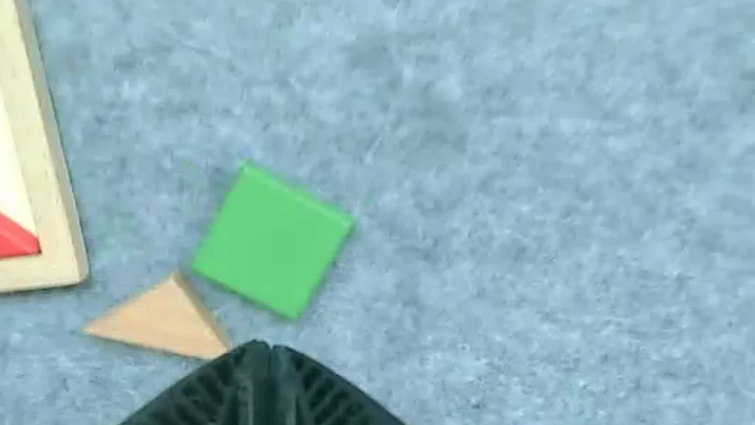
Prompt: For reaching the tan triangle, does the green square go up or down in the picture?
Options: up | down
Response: down

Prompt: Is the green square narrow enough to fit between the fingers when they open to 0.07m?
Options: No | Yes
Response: Yes

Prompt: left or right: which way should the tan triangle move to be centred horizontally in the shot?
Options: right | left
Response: right

